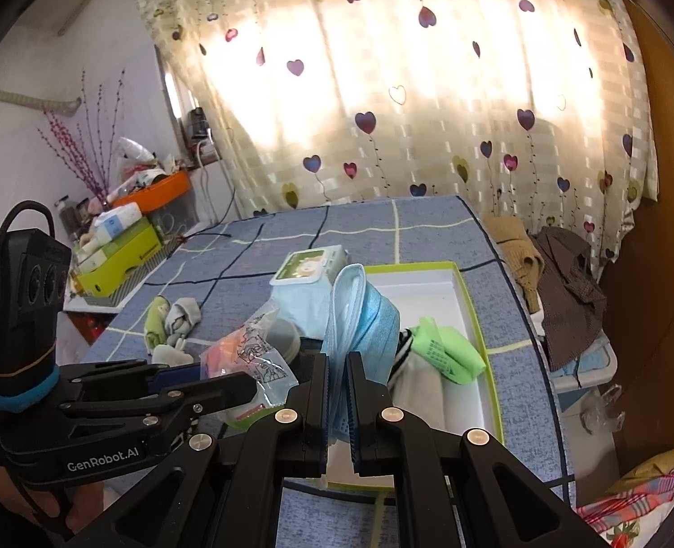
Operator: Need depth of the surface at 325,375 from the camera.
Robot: About 9.9 centimetres.
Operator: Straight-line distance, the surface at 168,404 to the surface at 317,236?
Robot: About 50.6 centimetres.
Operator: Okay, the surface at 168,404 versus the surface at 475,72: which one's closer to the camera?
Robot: The surface at 168,404.
